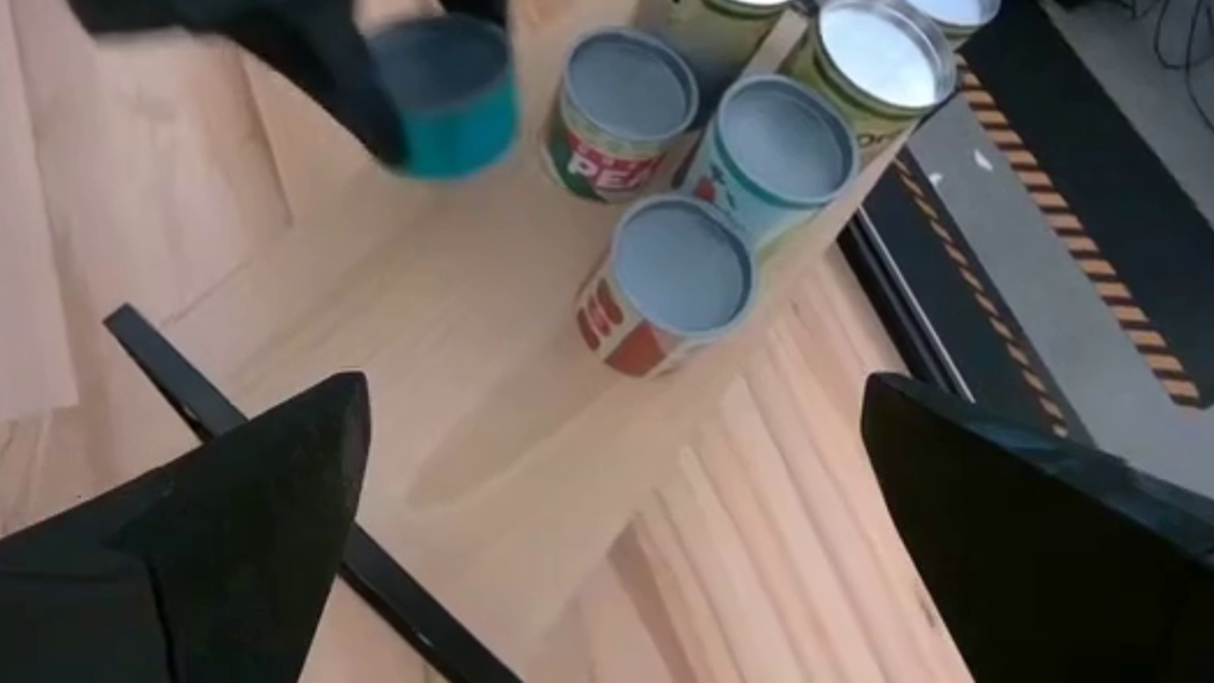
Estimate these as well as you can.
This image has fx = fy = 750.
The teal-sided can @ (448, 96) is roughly 4.4 centimeters across.
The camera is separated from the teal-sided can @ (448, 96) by 26.6 centimeters.
